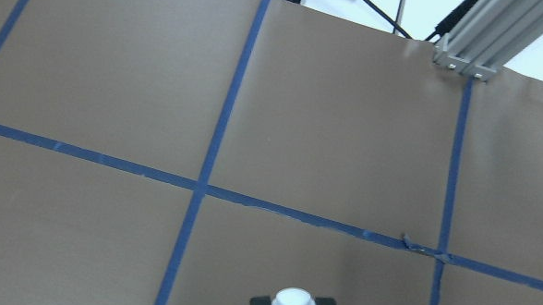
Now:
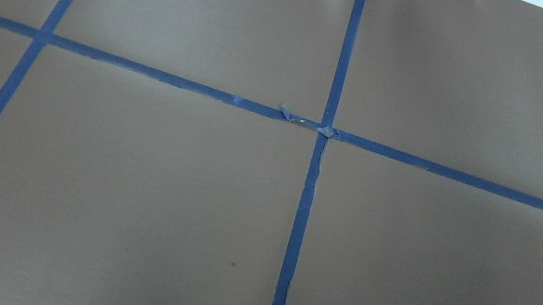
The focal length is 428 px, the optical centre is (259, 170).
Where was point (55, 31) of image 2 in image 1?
[210, 182]
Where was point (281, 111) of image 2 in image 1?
[403, 241]
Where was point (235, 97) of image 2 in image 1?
[364, 231]
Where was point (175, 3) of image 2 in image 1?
[304, 141]
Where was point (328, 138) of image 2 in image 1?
[444, 263]
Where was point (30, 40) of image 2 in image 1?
[191, 191]
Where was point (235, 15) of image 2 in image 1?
[355, 148]
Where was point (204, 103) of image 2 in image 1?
[340, 240]
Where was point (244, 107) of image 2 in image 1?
[372, 241]
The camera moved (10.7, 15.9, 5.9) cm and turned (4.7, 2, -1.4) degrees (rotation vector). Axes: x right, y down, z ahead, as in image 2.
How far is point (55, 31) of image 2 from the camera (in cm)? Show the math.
Match in image 1: (210, 182)
Lens distortion: small
Corrected for the turn = (210, 182) rotated by (-4.7, -2, 1.4) degrees = (194, 216)
Disparity in y = 216 - 31 = 185 px
Pixels from centre = 216 - 170 = 46 px
Depth = (focal length * move down - pixels from centre * move ahead) / disparity = (428 * 15.9 - 46 * 5.9) / 185 = (6805.2 - 271.4) / 185 = 6533.8 / 185 = 35.3 cm
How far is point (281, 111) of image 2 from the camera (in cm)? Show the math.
Match in image 1: (403, 241)
Lens distortion: small
Corrected for the turn = (403, 241) rotated by (-4.7, -2, 1.4) degrees = (387, 280)
Disparity in y = 280 - 111 = 169 px
Pixels from centre = 280 - 170 = 110 px
Depth = (focal length * move down - pixels from centre * move ahead) / disparity = (428 * 15.9 - 110 * 5.9) / 169 = (6805.2 - 649) / 169 = 6156.2 / 169 = 36.4 cm
